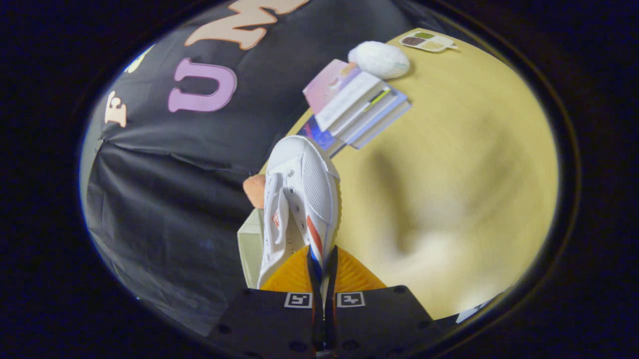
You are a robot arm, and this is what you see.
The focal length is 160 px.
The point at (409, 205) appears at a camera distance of 258mm.
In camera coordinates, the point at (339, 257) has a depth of 116mm.
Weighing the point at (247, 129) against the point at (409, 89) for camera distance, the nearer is the point at (409, 89).
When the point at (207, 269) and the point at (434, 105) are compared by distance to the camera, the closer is the point at (434, 105).
